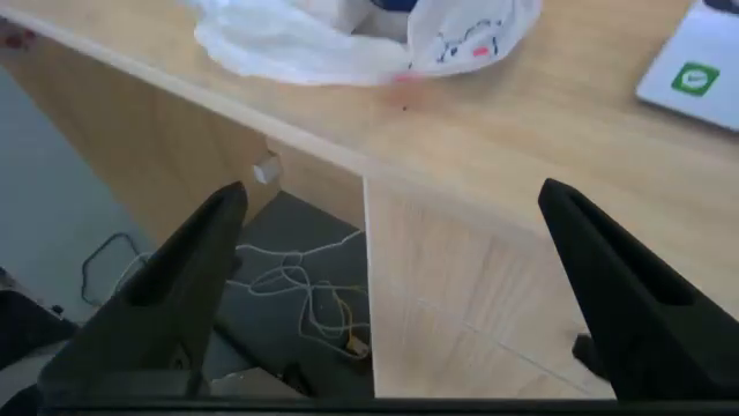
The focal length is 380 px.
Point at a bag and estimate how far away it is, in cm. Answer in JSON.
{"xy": [345, 42], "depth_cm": 25.0}
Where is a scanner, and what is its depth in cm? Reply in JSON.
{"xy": [699, 75], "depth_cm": 22.2}
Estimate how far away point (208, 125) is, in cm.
111.0
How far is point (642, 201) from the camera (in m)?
0.217
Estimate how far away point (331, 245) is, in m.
1.279
